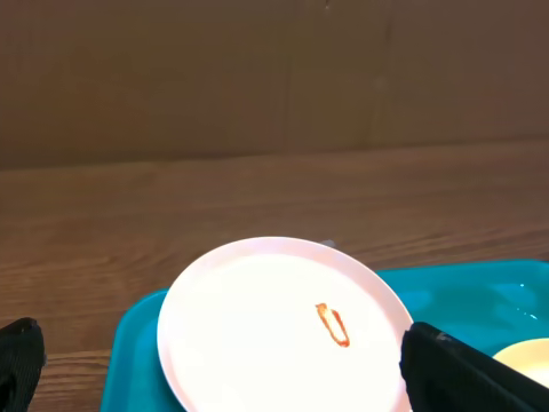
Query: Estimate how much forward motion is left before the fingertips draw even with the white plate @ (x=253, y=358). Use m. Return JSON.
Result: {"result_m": 0.126}
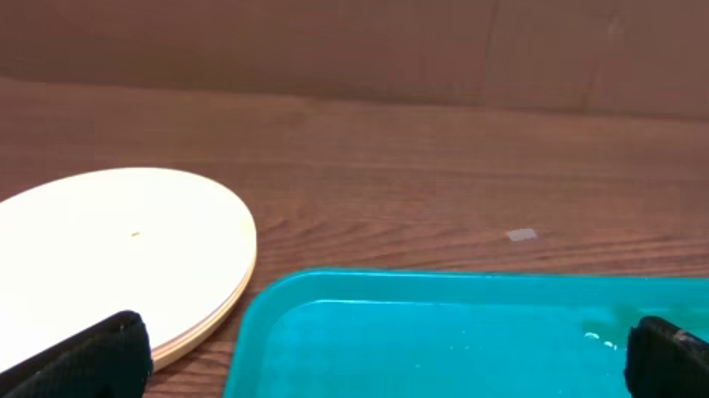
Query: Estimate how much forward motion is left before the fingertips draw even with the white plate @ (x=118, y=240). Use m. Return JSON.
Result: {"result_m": 0.211}
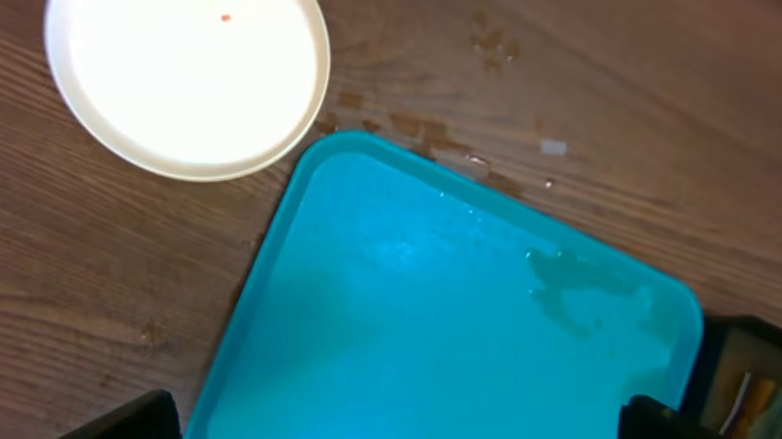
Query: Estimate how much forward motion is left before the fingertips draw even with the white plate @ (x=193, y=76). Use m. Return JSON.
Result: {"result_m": 0.289}
